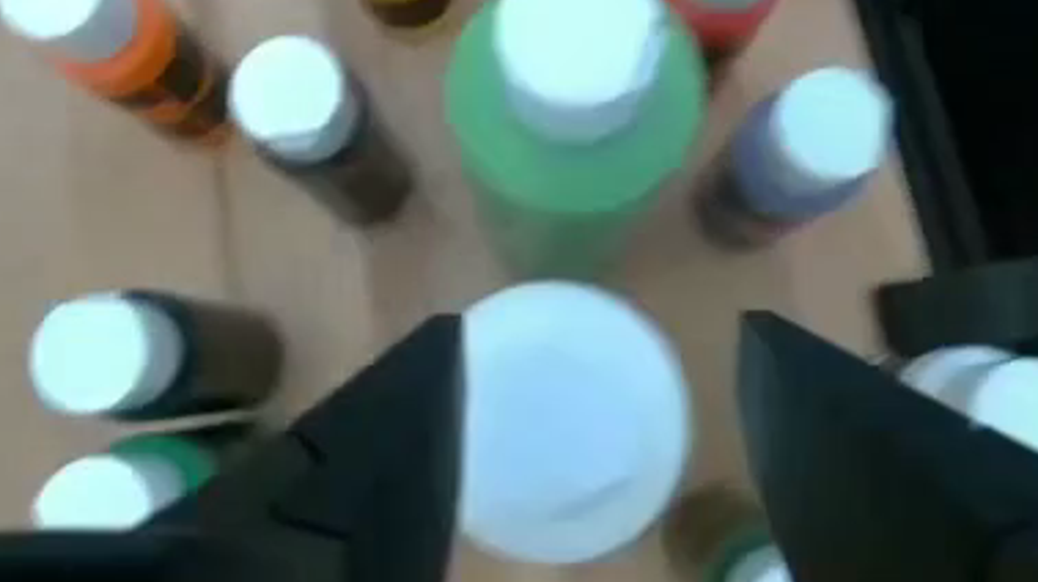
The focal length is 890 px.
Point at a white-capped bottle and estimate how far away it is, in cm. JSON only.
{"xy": [569, 426], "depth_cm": 14.1}
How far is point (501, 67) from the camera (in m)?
0.150
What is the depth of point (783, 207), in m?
0.234
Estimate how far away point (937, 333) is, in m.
0.293
